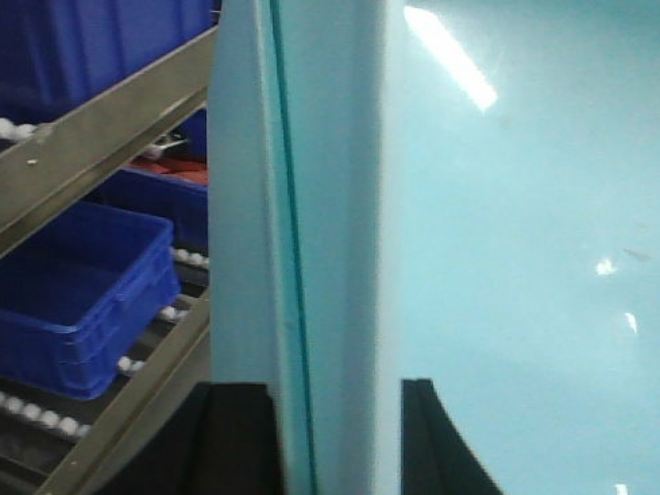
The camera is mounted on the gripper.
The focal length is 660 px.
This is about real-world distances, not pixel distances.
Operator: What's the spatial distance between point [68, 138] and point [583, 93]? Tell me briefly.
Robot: 574 millimetres or so.
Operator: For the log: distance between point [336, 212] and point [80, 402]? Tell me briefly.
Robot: Looks like 1064 millimetres.
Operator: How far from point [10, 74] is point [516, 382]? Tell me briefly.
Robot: Roughly 673 millimetres.
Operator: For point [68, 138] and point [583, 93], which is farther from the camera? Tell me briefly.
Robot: My answer is point [68, 138].
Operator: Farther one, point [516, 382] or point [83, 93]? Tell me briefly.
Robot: It would be point [83, 93].
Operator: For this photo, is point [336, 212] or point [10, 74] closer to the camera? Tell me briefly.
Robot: Closer: point [336, 212]
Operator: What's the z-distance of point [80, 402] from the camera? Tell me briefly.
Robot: It's about 1055 millimetres away.
